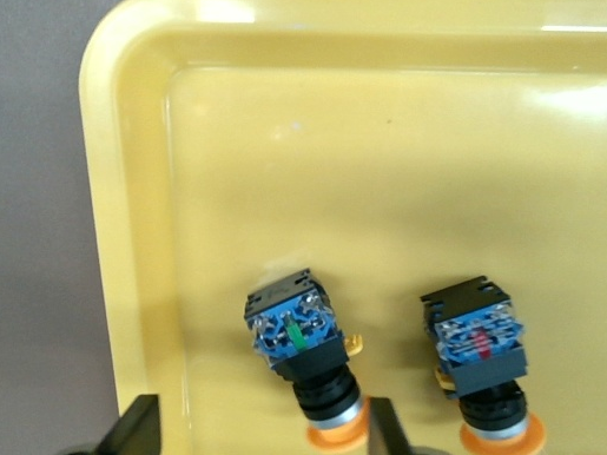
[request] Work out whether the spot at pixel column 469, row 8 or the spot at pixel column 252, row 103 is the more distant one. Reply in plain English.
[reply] Of the spot at pixel column 469, row 8 and the spot at pixel column 252, row 103, the more remote from the camera is the spot at pixel column 252, row 103.
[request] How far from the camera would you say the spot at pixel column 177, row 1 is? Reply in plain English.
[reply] Looking through the camera, the spot at pixel column 177, row 1 is about 16.4 centimeters away.
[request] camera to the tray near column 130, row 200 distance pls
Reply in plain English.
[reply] The photo places the tray near column 130, row 200 at a depth of 18.3 centimeters.
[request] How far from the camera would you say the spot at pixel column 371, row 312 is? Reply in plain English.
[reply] From the viewpoint of this photo, the spot at pixel column 371, row 312 is 22.2 centimeters away.
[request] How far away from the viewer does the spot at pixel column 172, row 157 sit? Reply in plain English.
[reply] Relative to the camera, the spot at pixel column 172, row 157 sits at a depth of 20.3 centimeters.
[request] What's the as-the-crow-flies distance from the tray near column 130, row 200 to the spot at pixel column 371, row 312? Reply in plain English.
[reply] The straight-line distance between the tray near column 130, row 200 and the spot at pixel column 371, row 312 is 12.2 centimeters.
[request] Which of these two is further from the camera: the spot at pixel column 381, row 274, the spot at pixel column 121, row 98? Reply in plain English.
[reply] Comparing the spot at pixel column 381, row 274 with the spot at pixel column 121, row 98, the object at greater depth is the spot at pixel column 381, row 274.
